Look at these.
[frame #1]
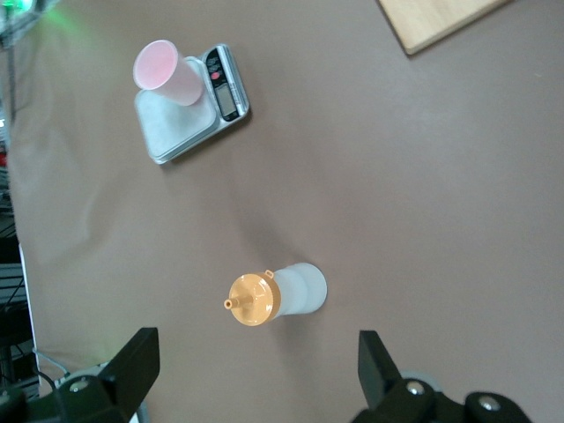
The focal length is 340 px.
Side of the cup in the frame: left.
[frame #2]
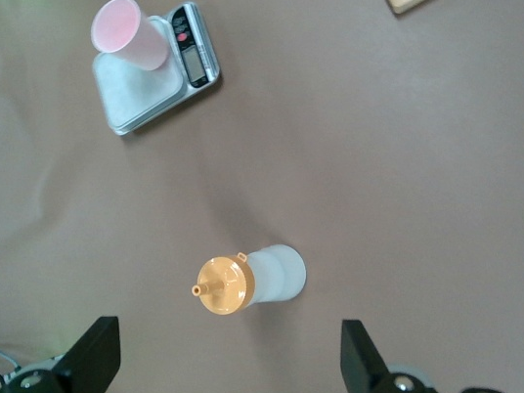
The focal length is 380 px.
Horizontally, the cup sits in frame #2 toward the left.
